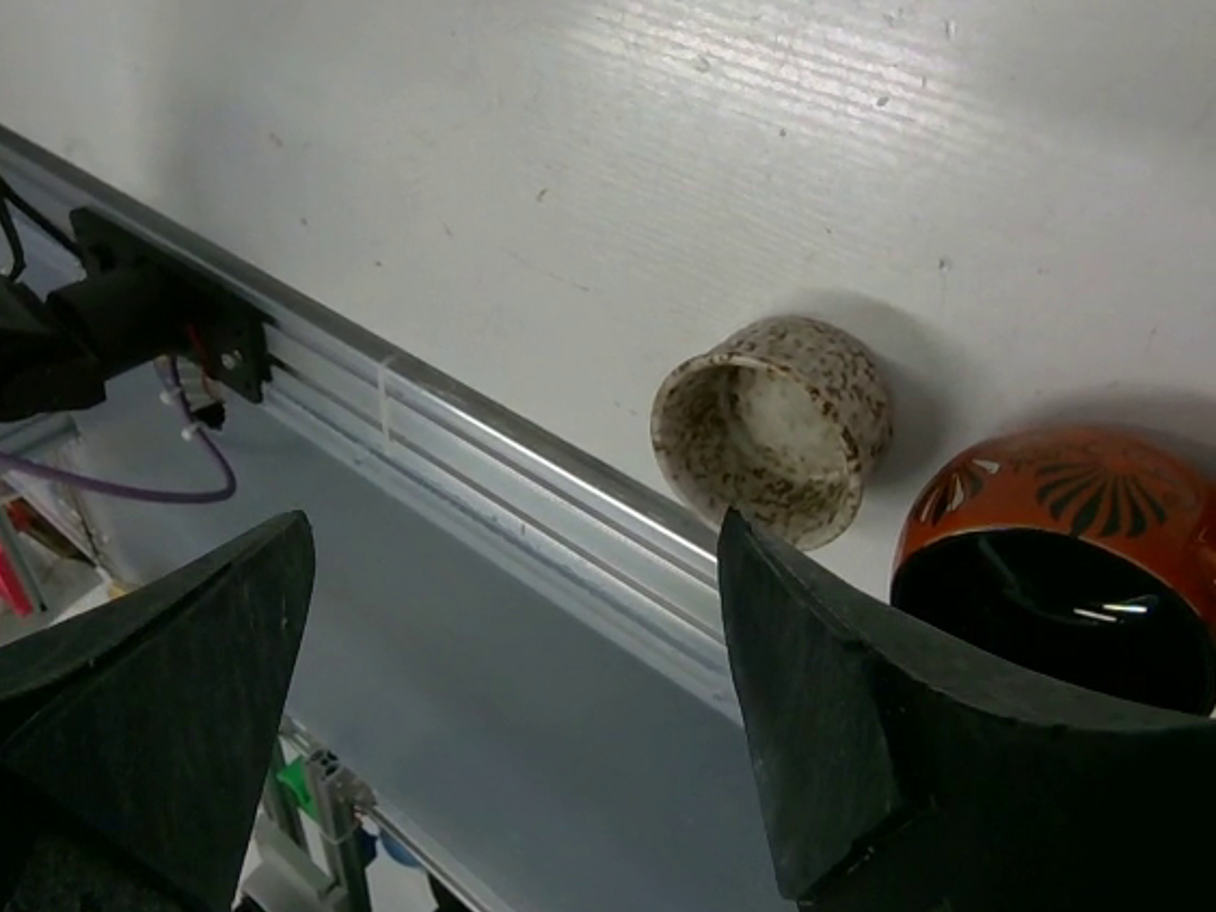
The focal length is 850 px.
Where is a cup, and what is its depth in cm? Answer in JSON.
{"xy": [772, 422], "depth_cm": 29.6}
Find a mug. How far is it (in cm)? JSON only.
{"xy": [1055, 550], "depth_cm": 20.0}
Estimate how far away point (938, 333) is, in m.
0.250
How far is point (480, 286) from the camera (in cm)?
36.7
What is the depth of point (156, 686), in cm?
8.9
